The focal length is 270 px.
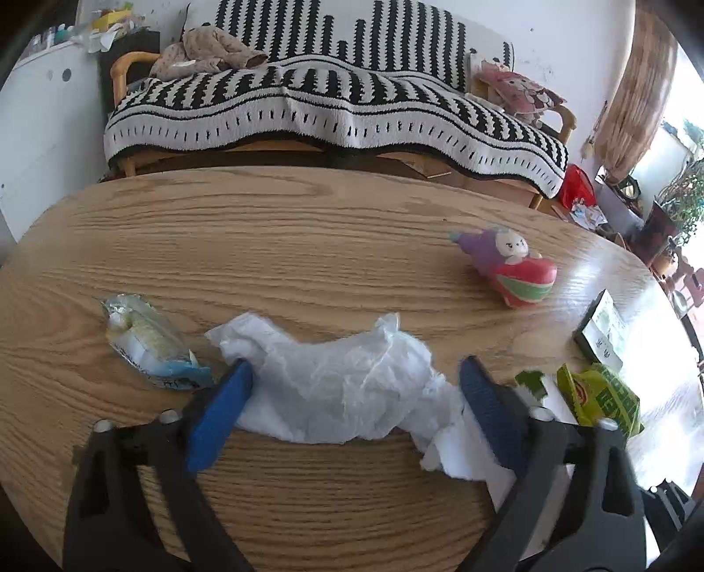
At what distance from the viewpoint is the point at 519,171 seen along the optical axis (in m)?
0.745

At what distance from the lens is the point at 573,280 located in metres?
0.218

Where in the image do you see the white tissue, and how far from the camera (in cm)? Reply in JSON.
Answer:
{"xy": [335, 387], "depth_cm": 9.8}

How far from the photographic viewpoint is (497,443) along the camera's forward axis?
6.9 cm

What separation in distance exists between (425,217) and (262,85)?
623mm

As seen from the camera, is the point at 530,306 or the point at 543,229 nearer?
the point at 530,306

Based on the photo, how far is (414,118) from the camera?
24.39 inches

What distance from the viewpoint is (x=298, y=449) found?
4.03 inches

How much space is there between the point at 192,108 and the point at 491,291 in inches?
30.76

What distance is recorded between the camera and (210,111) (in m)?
0.525

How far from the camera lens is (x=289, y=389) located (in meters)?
0.101

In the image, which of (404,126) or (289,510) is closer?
(289,510)

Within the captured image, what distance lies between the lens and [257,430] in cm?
10.1

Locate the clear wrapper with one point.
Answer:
(145, 343)

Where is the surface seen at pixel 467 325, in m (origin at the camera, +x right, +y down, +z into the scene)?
(0.072, 0.025, 0.161)

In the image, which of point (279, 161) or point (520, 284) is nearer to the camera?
point (520, 284)

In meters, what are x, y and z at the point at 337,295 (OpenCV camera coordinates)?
(-0.010, 0.006, 0.161)

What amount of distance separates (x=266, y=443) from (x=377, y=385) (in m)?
0.058

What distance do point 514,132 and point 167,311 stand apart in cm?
96.8
